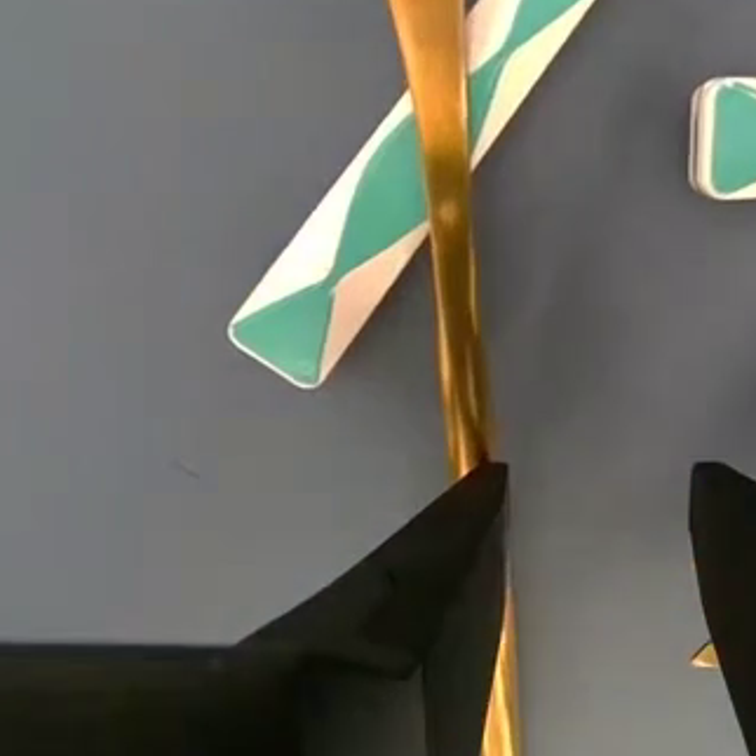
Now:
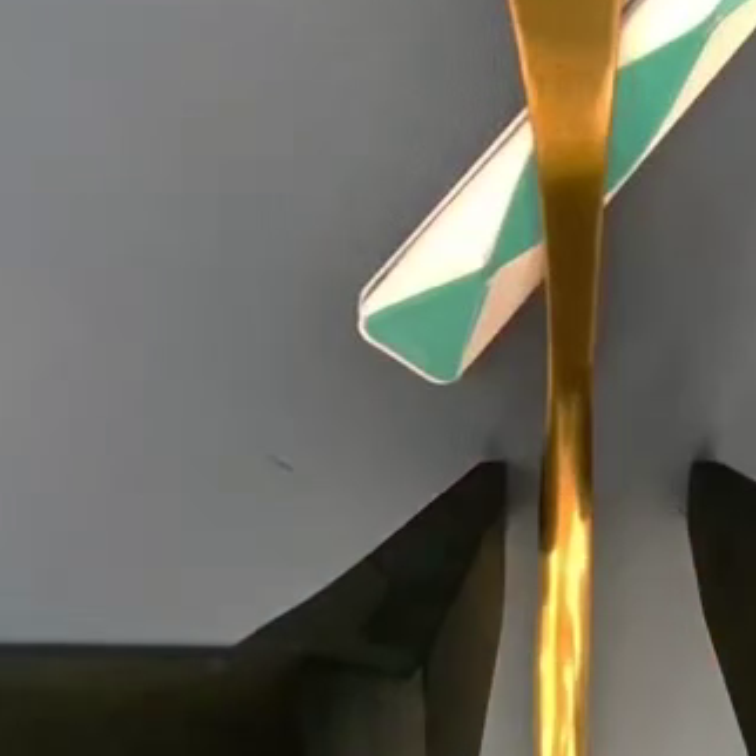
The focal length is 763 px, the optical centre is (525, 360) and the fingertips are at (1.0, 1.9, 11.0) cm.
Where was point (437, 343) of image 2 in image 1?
[299, 350]
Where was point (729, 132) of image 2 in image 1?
[551, 150]
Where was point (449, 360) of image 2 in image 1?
[312, 365]
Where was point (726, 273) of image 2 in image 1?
[568, 273]
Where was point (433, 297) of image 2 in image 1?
[286, 305]
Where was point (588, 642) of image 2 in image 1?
[513, 633]
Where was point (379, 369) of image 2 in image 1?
[260, 374]
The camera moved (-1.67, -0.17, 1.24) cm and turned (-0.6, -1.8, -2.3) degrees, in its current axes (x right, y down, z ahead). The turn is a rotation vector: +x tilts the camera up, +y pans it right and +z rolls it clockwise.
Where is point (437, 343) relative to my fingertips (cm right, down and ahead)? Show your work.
In image 1: (299, 350)
Lens distortion: small
With the camera's turn undone = (299, 350) rotated by (0.6, 1.8, 2.3) degrees = (326, 334)
Disparity in x = 326 - 437 = -111 px
Pixels from centre = 326 - 525 = -199 px
Depth = (focal length × move right - pixels from centre × move ahead) / disparity = (763 × (-1.67) - (-199) × 1.24) / (-111) = (-1274.21 - (-246.76)) / (-111) = -1027.45 / (-111) = 9.3 cm
Right of the camera = (x - centre x) × depth / focal length = (437 - 525) × 9.3 / 763 = -1.1 cm
Down from the camera = (y - centre y) × depth / focal length = (343 - 360) × 9.3 / 763 = -0.2 cm
From the fingertips = (right, down, depth) - fingertips = (-1.1, -0.2, 9.3) - (1.0, 1.9, 11.0) = (-2.1, -2.1, -1.7) cm
Is that point where the fingertips would close? no
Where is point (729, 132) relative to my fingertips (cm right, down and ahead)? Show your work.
In image 1: (551, 150)
Lens distortion: small
With the camera's turn undone = (551, 150) rotated by (0.6, 1.8, 2.3) degrees = (584, 143)
Disparity in x = 584 - 729 = -145 px
Pixels from centre = 584 - 525 = 59 px
Depth = (focal length × move right - pixels from centre × move ahead) / disparity = (763 × (-1.67) - 59 × 1.24) / (-145) = (-1274.21 - 73.16) / (-145) = -1347.37 / (-145) = 9.3 cm
Right of the camera = (x - centre x) × depth / focal length = (729 - 525) × 9.3 / 763 = 2.5 cm
Down from the camera = (y - centre y) × depth / focal length = (132 - 360) × 9.3 / 763 = -2.8 cm
From the fingertips = (right, down, depth) - fingertips = (2.5, -2.8, 9.3) - (1.0, 1.9, 11.0) = (1.5, -4.7, -1.7) cm
Is that point where the fingertips would close? no
